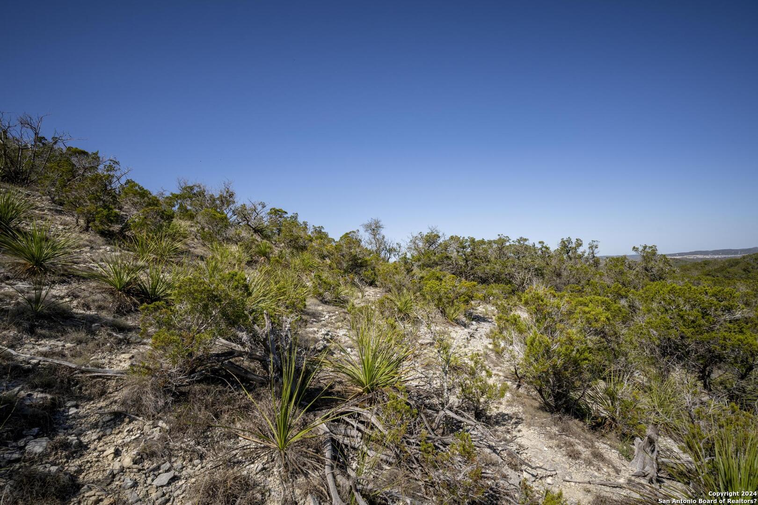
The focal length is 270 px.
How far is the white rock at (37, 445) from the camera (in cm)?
253.1
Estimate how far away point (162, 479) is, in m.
2.645
